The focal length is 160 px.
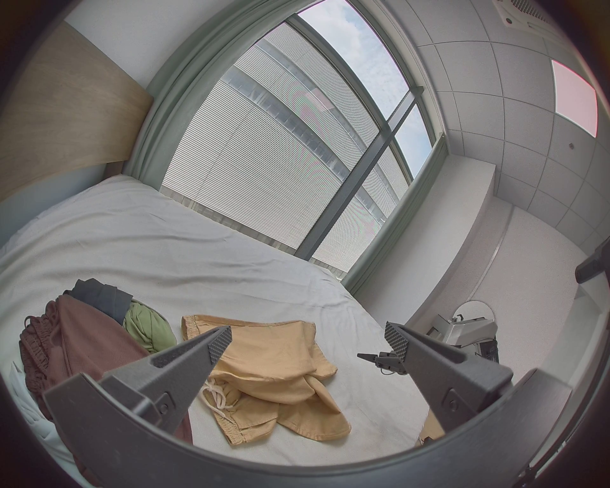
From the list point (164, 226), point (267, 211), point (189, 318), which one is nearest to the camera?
point (189, 318)

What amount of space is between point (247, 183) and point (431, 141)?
2544 mm

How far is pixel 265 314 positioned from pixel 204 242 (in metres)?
0.44

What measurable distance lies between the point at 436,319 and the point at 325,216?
1949 millimetres

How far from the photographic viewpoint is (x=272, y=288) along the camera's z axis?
755 millimetres

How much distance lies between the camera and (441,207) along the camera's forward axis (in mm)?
1712

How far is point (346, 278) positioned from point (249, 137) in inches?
69.01

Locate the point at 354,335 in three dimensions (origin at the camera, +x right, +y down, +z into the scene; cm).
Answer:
(27.2, 49.3, 80.6)

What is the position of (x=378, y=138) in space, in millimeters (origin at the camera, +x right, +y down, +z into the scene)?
(755, -1099, 1418)

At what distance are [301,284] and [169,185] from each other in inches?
43.86

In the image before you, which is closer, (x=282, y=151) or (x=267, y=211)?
(x=282, y=151)

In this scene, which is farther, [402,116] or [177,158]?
[402,116]

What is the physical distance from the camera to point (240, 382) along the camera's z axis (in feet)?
0.77

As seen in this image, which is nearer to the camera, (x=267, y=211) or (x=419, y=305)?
(x=267, y=211)

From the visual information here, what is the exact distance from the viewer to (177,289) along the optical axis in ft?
1.28

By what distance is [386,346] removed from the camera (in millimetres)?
885

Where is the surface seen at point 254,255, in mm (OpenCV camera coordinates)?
(-301, 61, 964)

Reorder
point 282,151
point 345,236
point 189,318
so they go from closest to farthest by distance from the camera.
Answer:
point 189,318
point 282,151
point 345,236

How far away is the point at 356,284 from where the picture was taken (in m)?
2.02

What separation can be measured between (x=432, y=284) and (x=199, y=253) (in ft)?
7.26

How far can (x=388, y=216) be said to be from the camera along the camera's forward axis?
1994mm

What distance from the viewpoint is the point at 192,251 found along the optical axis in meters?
0.58

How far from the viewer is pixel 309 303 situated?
2.780 feet
